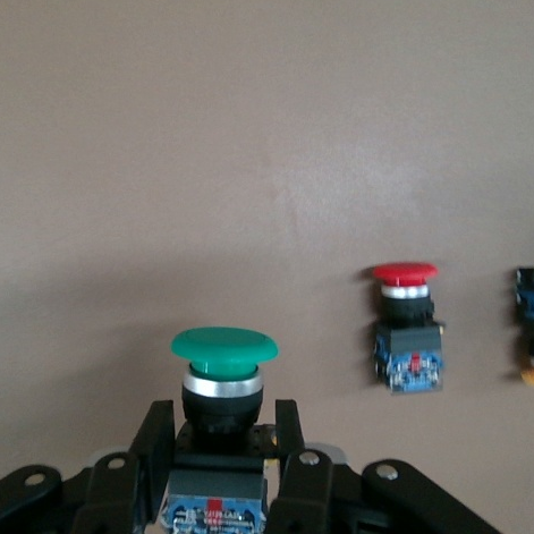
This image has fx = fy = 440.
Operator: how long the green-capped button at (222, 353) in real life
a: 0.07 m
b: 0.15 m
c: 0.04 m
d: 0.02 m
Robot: c
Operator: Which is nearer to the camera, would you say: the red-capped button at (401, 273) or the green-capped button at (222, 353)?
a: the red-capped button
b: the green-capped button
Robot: b
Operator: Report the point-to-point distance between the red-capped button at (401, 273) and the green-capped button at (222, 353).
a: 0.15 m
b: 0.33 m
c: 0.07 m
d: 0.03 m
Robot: a
